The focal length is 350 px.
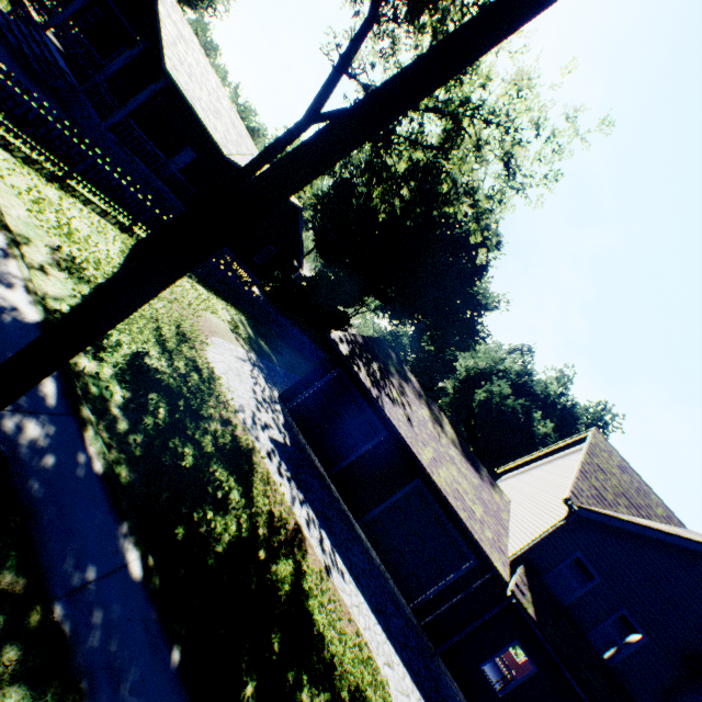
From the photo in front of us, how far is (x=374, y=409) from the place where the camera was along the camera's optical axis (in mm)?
14562

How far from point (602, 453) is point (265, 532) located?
1600 cm

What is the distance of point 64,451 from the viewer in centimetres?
454

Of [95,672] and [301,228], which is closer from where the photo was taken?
[95,672]

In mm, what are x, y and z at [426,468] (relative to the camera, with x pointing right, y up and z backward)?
(2667, -4186, -12461)

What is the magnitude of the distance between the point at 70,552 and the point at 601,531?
594 inches

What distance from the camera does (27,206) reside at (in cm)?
766

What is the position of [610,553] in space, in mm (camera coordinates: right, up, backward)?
(8932, -6968, -12086)

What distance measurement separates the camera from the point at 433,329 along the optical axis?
48.0 m

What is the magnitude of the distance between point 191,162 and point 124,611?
69.6ft

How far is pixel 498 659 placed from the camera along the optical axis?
20094 millimetres

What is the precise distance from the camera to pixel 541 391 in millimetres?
51188

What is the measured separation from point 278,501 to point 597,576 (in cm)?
1133

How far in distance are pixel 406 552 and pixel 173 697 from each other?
430 inches

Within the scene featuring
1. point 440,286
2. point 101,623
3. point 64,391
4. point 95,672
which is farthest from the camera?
point 440,286

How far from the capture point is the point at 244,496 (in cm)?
782

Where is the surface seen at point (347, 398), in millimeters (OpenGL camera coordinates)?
(-163, -2028, -14922)

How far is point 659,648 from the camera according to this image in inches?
445

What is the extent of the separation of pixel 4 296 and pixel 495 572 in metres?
15.3

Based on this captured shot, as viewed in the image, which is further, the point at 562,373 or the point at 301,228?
the point at 562,373

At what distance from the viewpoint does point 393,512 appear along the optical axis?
44.7 ft

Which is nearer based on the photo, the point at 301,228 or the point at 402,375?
the point at 402,375

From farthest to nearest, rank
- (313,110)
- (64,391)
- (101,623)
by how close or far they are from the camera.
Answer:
(313,110) > (64,391) > (101,623)
